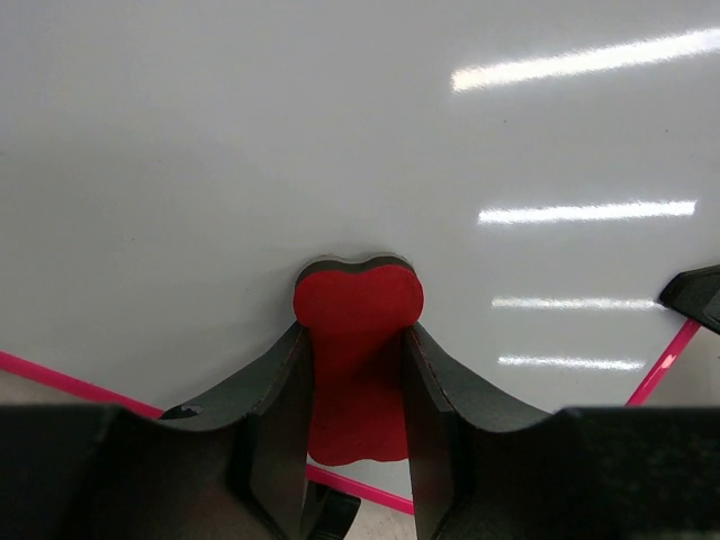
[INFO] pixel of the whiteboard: 338,135
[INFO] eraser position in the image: 358,326
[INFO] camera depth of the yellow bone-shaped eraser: not found
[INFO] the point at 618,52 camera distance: 0.14 metres
